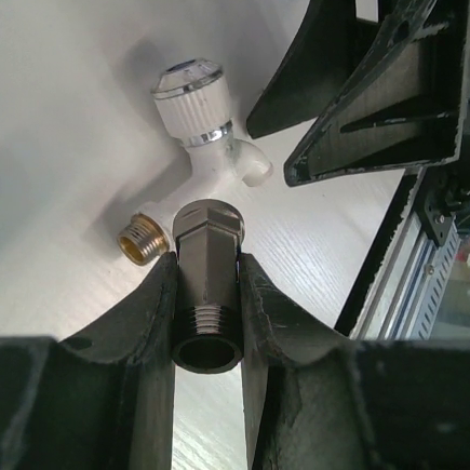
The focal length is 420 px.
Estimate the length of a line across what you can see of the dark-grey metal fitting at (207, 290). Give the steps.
True span ≈ 5.6 cm
Opposite edges: (207, 199), (207, 373)
Span in pixels = 373 − 199 = 174 px
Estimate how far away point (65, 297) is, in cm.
19.1
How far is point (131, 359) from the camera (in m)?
0.064
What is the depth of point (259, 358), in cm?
8.4
